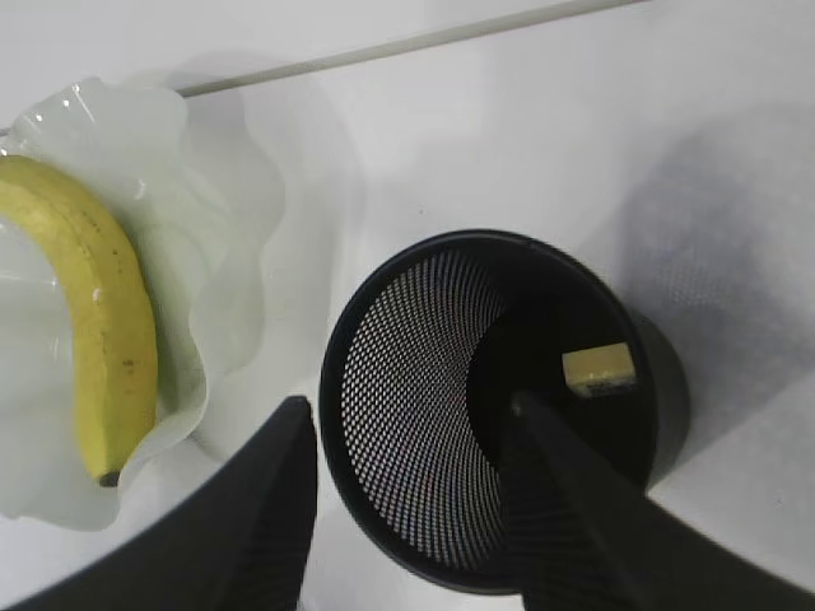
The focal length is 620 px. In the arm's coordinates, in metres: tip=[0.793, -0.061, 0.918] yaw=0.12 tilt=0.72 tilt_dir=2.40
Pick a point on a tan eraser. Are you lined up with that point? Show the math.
Tan eraser: at (595, 372)
Spot straight below the gripper: (564, 379)
Offset right in the picture ≈ 0.014 m
Offset up in the picture ≈ 0.003 m
Picture right, in the arm's axes = (cos(yaw), sin(yaw)) = (cos(0.12), sin(0.12)) = (0.993, 0.120)
Picture up, in the arm's axes = (-sin(yaw), cos(yaw)) = (-0.120, 0.993)
Move = offset right · picture right + offset up · picture up = 0.014 · (0.993, 0.120) + 0.003 · (-0.120, 0.993) = (0.014, 0.005) m
Target = tip + move = (0.793, -0.061) + (0.014, 0.005) = (0.807, -0.056) m
Distance to move = √(0.014² + 0.005²) = 0.015 m
Lined up (within 0.02 m)? 0.015 < 0.02, so yes
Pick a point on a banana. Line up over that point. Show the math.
Banana: at (85, 247)
Spot straight below the gripper: (564, 379)
Offset right in the picture ≈ -0.245 m
Offset up in the picture ≈ 0.065 m
Picture right, in the arm's axes = (cos(yaw), sin(yaw)) = (cos(0.12), sin(0.12)) = (0.993, 0.120)
Picture up, in the arm's axes = (-sin(yaw), cos(yaw)) = (-0.120, 0.993)
Move = offset right · picture right + offset up · picture up = -0.245 · (0.993, 0.120) + 0.065 · (-0.120, 0.993) = (-0.251, 0.035) m
Target = tip + move = (0.793, -0.061) + (-0.251, 0.035) = (0.542, -0.026) m
Distance to move = √((-0.251)² + 0.035²) = 0.253 m
Lined up before moving (within 0.02 m)? 0.253 ≥ 0.02, so no
